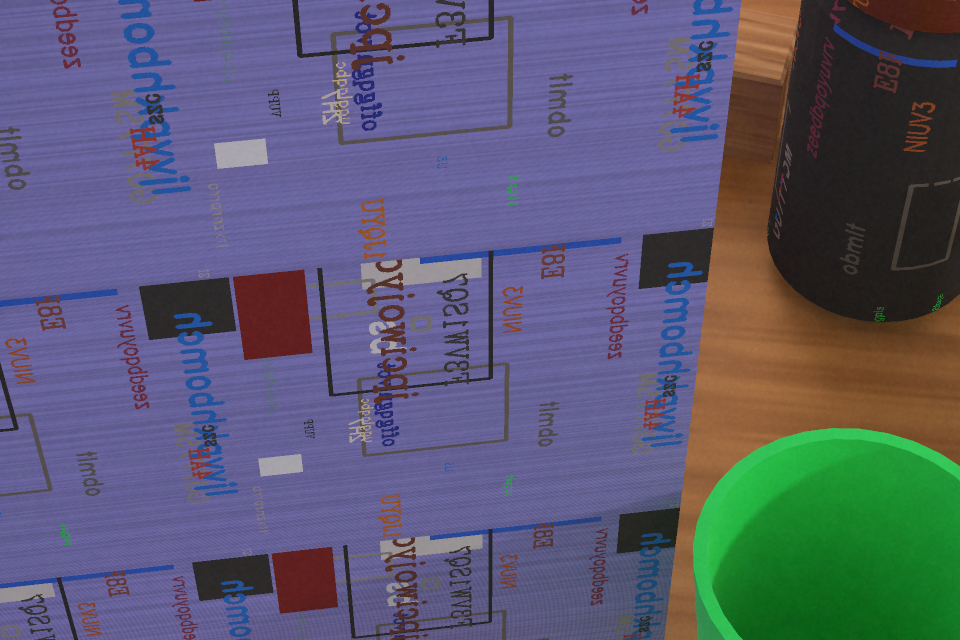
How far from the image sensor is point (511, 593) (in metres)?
0.511

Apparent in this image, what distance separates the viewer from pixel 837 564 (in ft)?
1.719

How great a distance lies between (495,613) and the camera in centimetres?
51.7

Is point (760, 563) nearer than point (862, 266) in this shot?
Yes

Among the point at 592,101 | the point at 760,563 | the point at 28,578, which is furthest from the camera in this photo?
the point at 760,563

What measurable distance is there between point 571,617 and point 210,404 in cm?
12.4

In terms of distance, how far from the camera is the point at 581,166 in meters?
0.400

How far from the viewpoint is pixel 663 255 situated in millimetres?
423

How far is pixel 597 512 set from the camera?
48.9 centimetres

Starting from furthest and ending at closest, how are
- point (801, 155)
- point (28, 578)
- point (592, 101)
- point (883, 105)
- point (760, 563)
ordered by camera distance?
point (801, 155) > point (883, 105) > point (760, 563) > point (28, 578) > point (592, 101)

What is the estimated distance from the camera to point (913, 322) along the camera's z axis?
0.644 metres

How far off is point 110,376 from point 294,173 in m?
0.065

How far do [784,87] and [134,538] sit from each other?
277 millimetres

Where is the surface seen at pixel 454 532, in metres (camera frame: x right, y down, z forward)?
(-0.006, 0.047, 0.488)

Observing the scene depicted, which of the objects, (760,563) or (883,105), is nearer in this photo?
(760,563)

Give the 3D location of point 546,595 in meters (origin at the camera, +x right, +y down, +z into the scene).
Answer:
(0.015, 0.064, 0.514)

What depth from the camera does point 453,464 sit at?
0.468 meters

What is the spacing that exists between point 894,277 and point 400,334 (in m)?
0.231

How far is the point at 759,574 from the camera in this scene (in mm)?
520

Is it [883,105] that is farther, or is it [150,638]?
[883,105]

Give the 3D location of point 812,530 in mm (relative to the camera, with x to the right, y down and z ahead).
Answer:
(77, 49, 515)

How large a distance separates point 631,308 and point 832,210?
0.189 meters
